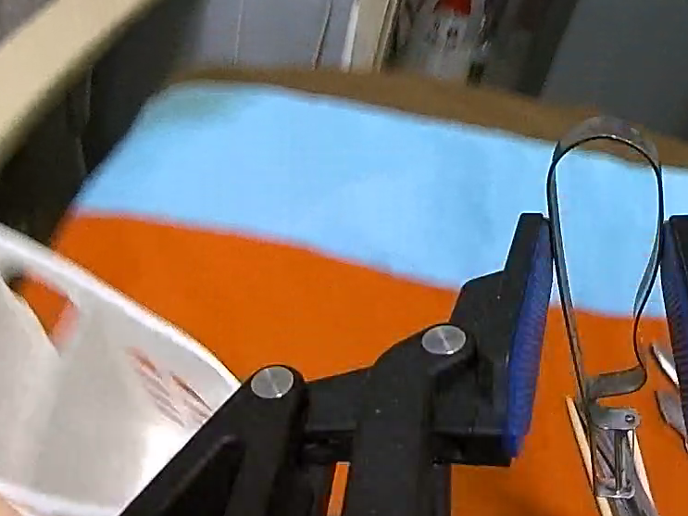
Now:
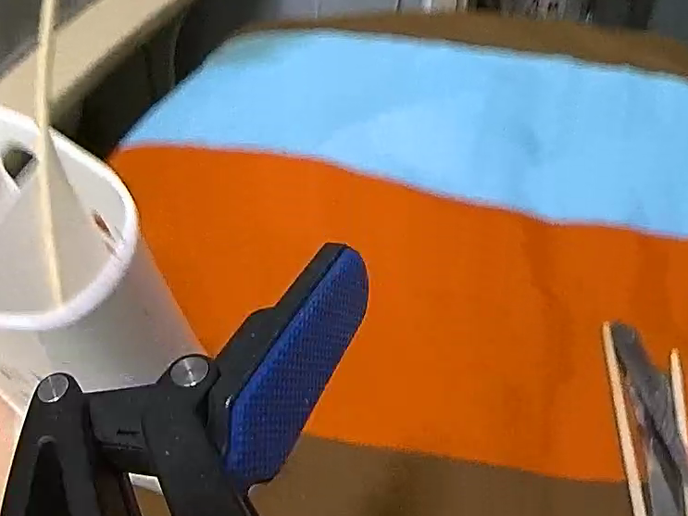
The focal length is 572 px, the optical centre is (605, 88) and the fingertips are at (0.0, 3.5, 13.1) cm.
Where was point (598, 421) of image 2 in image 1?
[574, 484]
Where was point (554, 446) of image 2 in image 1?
[543, 508]
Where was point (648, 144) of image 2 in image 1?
[585, 222]
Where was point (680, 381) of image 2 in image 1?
[636, 445]
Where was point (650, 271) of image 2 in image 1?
[600, 348]
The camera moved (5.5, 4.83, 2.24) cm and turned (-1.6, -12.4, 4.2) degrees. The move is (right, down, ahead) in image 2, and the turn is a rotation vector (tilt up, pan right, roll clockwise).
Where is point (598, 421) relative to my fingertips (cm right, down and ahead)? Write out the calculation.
Match in image 1: (574, 484)
Lens distortion: large, but it mostly cancels out here
Corrected for the turn = (574, 484) rotated by (1.6, 12.4, -4.2) degrees = (727, 464)
Disparity in x = 727 - 598 = 129 px
Pixels from centre = 727 - 605 = 122 px
Depth = (focal length · move right - pixels from centre · move ahead) / disparity = (572 · 5.5 - 122 · 2.24) / 129 = (3146 - 273.28) / 129 = 2872.72 / 129 = 22.3 cm
Right of the camera ≈ -0.3 cm
Down from the camera ≈ 14.8 cm
From the fingertips = (right, down, depth) - fingertips = (-0.3, 14.8, 22.3) - (0.0, 3.5, 13.1) = (-0.3, 11.3, 9.2) cm
Between the fingers? no
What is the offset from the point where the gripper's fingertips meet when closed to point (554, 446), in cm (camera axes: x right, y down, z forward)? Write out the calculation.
Match in image 1: (543, 508)
Lens distortion: large, but it mostly cancels out here
Corrected for the turn = (543, 508) rotated by (1.6, 12.4, -4.2) degrees = (697, 485)
Disparity in x = 697 - 554 = 143 px
Pixels from centre = 697 - 605 = 92 px
Depth = (focal length · move right - pixels from centre · move ahead) / disparity = (572 · 5.5 - 92 · 2.24) / 143 = (3146 - 206.08) / 143 = 2939.92 / 143 = 20.6 cm
Right of the camera ≈ -2.2 cm
Down from the camera ≈ 15.0 cm
From the fingertips = (right, down, depth) - fingertips = (-2.2, 15.0, 20.6) - (0.0, 3.5, 13.1) = (-2.2, 11.5, 7.5) cm
Between the fingers? no
